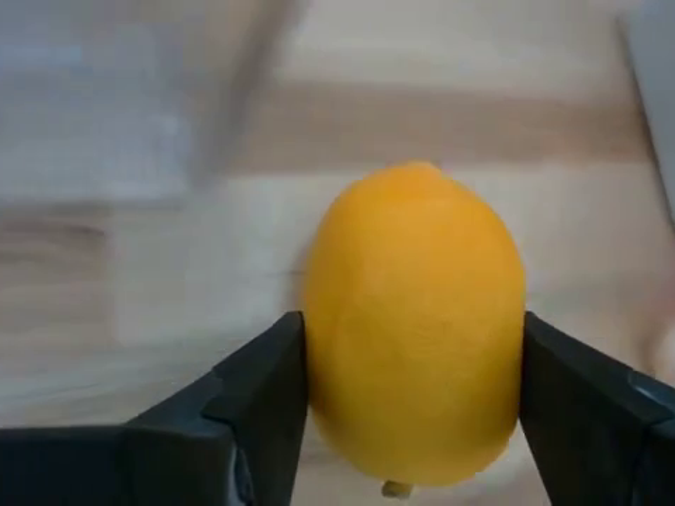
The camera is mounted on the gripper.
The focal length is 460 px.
### Could you check which is nearer to the camera, the point at x=27, y=211 or the point at x=473, y=114?
Closer: the point at x=27, y=211

### Tell me the distance between the point at x=124, y=103 and the point at x=333, y=464. Answer in centimeters.
11.1 cm or so.

### How far from the point at x=263, y=201 is the point at x=206, y=331 in centimeters?
Best guess: 3.8 cm.

### depth from camera for the point at x=263, y=201
Answer in centimeters.
Somewhere near 12.9 cm.

### what is distance between the point at x=473, y=114 and the point at x=540, y=30
Answer in centimeters.
About 5.2 cm.

### Estimate the camera's range to the point at x=540, y=30. Answer in centimeters.
17.0 cm or so.

